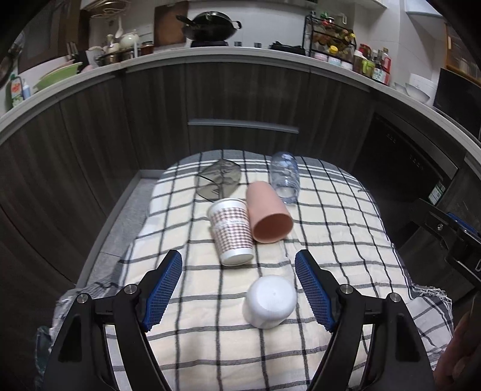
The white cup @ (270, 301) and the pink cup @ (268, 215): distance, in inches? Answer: 5.3 inches.
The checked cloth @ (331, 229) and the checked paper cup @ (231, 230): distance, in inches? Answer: 8.8 inches.
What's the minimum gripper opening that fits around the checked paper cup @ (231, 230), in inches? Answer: 2.5 inches.
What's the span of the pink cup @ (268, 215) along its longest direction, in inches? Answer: 4.6 inches.
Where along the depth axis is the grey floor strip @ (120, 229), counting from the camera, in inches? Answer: 34.8 inches.
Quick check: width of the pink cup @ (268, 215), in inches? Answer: 2.6 inches.
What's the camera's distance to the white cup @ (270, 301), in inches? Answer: 7.4 inches.
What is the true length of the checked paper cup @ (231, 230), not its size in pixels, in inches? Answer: 4.3 inches.
